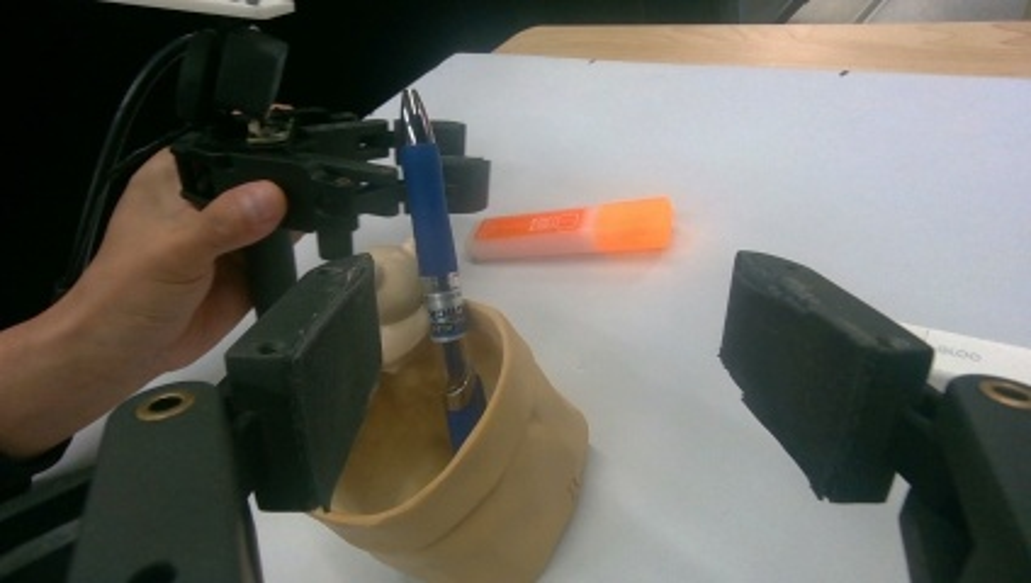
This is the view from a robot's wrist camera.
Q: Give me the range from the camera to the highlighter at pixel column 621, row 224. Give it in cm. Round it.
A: 26 cm.
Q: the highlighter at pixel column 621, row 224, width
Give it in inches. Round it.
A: 1 in.
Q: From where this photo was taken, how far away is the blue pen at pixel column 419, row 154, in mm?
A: 150 mm.
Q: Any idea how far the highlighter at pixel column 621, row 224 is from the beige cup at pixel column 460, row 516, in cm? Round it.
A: 17 cm.
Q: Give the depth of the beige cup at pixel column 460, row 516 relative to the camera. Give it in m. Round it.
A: 0.13 m.
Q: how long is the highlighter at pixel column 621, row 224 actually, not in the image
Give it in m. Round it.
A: 0.11 m.
